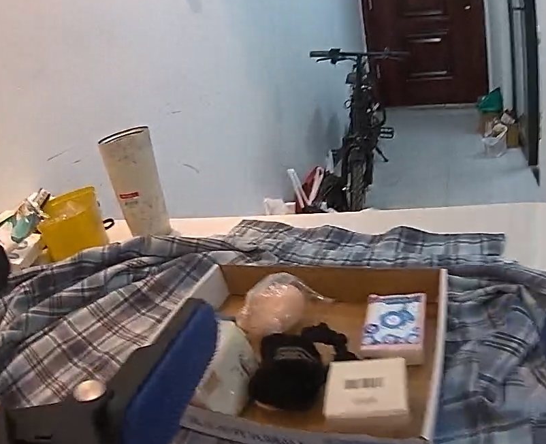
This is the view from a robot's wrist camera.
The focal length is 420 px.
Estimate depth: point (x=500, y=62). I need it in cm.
296.1 cm.
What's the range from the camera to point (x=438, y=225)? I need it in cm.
51.5 cm.
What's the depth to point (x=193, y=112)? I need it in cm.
145.1 cm.
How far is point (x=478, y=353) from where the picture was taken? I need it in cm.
28.1 cm.
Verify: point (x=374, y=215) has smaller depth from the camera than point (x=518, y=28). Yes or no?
Yes.
